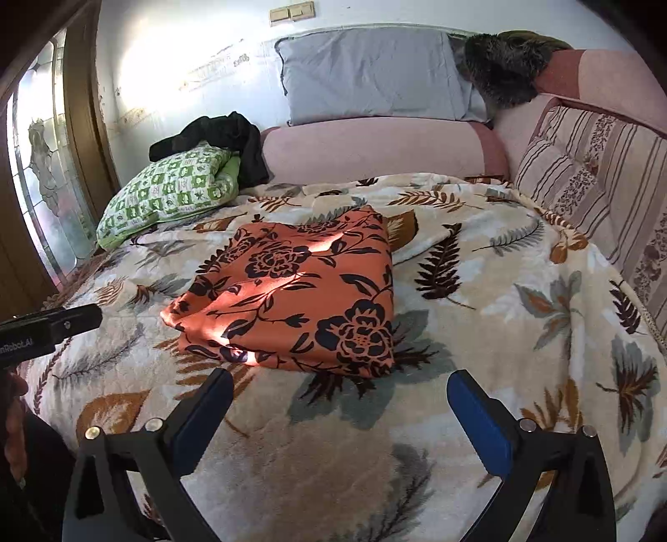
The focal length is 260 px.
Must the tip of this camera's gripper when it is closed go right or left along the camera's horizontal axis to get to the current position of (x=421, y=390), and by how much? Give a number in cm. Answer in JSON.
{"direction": "right", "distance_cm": 7.1}

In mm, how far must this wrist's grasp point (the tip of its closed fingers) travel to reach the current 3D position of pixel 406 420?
100

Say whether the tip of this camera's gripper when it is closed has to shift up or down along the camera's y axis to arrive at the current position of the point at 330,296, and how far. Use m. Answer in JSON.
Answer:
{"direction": "up", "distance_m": 0.034}

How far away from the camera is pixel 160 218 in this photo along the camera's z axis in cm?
58.5

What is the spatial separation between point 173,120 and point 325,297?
3.895ft

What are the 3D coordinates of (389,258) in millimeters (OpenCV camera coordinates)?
(58, -41, 289)

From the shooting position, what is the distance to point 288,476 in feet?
0.507

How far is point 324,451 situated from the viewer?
0.170 meters

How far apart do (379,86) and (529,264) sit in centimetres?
65.9

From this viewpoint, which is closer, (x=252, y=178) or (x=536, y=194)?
(x=536, y=194)

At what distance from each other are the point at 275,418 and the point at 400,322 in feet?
0.527

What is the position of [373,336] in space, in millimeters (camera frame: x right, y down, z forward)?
(30, 36, 215)

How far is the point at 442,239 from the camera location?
1.260ft

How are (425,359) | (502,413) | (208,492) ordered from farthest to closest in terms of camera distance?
(425,359) > (208,492) > (502,413)

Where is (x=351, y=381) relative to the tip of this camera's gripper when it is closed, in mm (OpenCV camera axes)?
(11, 42, 91)

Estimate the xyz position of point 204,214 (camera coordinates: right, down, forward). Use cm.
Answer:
(-38.2, -22.7, 63.4)

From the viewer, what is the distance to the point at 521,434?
0.185 ft

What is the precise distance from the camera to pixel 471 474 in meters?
0.136

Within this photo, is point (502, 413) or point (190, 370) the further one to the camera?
point (190, 370)

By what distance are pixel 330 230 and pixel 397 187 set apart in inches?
11.94

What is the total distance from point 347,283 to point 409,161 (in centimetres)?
50.6

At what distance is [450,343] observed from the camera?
9.43 inches

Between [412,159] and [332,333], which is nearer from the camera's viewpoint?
[332,333]

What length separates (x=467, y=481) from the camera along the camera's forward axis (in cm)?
13.3

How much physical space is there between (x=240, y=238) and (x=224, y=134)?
20.50 inches

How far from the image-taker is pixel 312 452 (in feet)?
0.555

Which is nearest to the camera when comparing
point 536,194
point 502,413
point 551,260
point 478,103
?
point 502,413
